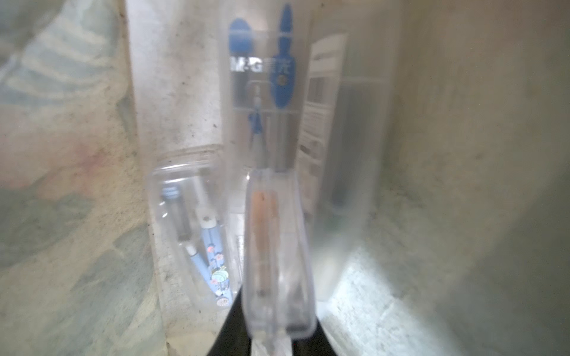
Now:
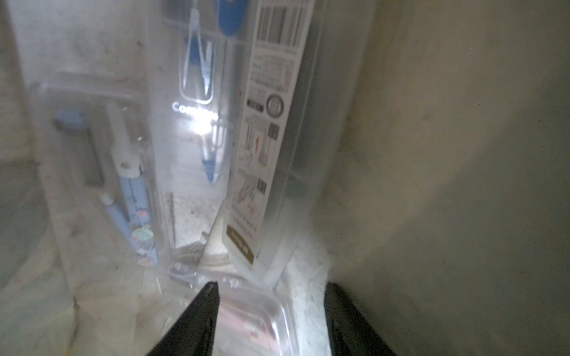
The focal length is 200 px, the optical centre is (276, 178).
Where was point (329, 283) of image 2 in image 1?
moved
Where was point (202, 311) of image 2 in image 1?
on the gripper
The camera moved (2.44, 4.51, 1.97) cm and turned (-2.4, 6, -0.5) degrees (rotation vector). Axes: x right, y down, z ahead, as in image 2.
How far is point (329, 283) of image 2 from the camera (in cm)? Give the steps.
Same point in image 1: it moved, so can't triangulate
Depth by eye ≈ 9.2 cm
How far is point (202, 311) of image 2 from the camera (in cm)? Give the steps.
Same point in image 1: it moves with the camera, so can't triangulate
Depth by eye ≈ 7.4 cm
